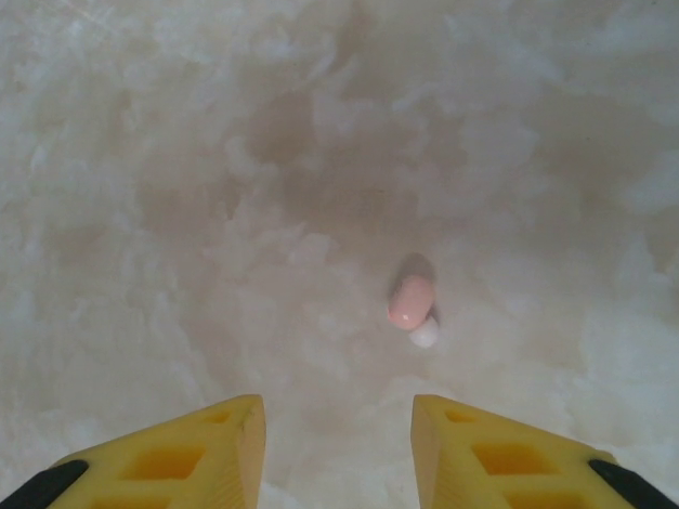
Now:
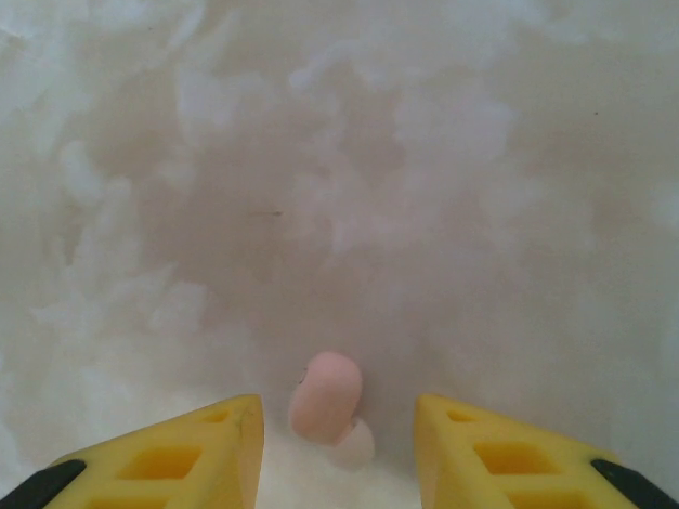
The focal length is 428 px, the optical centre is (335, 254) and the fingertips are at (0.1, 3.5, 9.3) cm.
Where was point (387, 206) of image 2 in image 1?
[453, 190]
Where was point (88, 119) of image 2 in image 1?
[246, 122]
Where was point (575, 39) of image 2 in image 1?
[578, 93]
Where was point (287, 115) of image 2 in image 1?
[390, 128]
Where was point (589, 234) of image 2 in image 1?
[578, 211]
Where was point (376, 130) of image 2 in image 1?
[449, 142]
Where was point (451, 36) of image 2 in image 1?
[500, 85]
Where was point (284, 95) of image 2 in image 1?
[388, 115]
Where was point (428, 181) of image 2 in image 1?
[480, 175]
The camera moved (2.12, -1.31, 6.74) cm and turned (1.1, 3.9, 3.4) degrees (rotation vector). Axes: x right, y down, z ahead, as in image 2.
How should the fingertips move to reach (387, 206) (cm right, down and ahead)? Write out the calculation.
Match in image 1: (453, 190)
Lens distortion: small
Corrected for the turn = (453, 190) rotated by (-1.1, -3.9, -3.4) degrees = (418, 193)
Parallax in x = 418 − 387 = 31 px
Pixels from centre = 418 − 335 = 83 px
Depth = (focal length × move right − pixels from centre × move ahead) ÷ parallax = (428 × 2.12 − 83 × 6.74) ÷ 31 = (907.36 − 559.42) ÷ 31 = 347.94 ÷ 31 = 11.2 cm
Right of the camera = (x − centre x) × depth ÷ focal length = (387 − 335) × 11.2 ÷ 428 = 1.4 cm
Down from the camera = (y − centre y) × depth ÷ focal length = (206 − 254) × 11.2 ÷ 428 = -1.3 cm
Offset = (right, down, depth) − fingertips = (1.4, -1.3, 11.2) − (0.1, 3.5, 9.3) = (1.3, -4.8, 1.9) cm
Is that point where the fingertips would close? no
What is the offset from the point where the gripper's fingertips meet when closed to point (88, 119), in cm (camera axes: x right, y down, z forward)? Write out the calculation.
Match in image 1: (246, 122)
Lens distortion: small
Corrected for the turn = (246, 122) rotated by (-1.1, -3.9, -3.4) degrees = (208, 135)
Parallax in x = 208 − 88 = 120 px
Pixels from centre = 208 − 335 = -127 px
Depth = (focal length × move right − pixels from centre × move ahead) ÷ parallax = (428 × 2.12 − (-127) × 6.74) ÷ 120 = (907.36 − (-855.98)) ÷ 120 = 1763.34 ÷ 120 = 14.7 cm
Right of the camera = (x − centre x) × depth ÷ focal length = (88 − 335) × 14.7 ÷ 428 = -8.5 cm
Down from the camera = (y − centre y) × depth ÷ focal length = (119 − 254) × 14.7 ÷ 428 = -4.6 cm
Offset = (right, down, depth) − fingertips = (-8.5, -4.6, 14.7) − (0.1, 3.5, 9.3) = (-8.6, -8.1, 5.4) cm
Is that point where the fingertips would close? no
